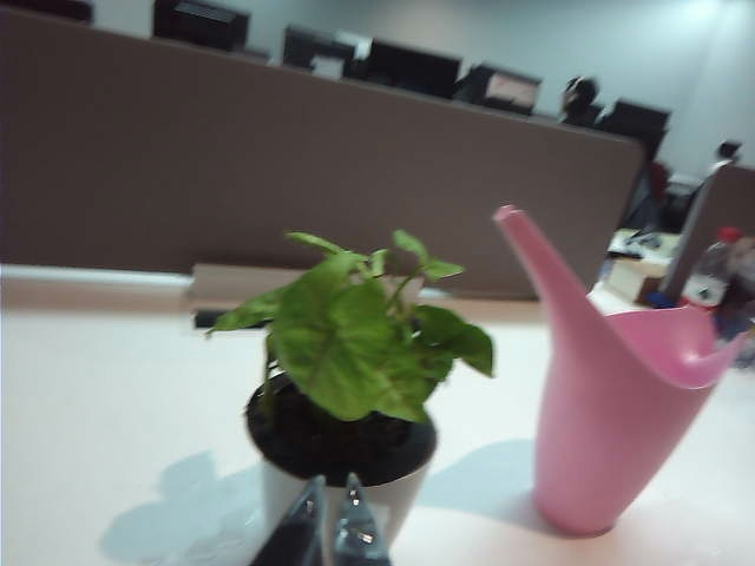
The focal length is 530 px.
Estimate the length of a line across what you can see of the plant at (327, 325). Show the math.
Actual span: about 16.5 cm
Endpoints: (214, 325), (474, 325)
Span in pixels = 474 - 214 = 260 px
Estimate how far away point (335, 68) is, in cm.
361.7
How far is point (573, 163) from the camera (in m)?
0.956
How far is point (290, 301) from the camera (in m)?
0.279
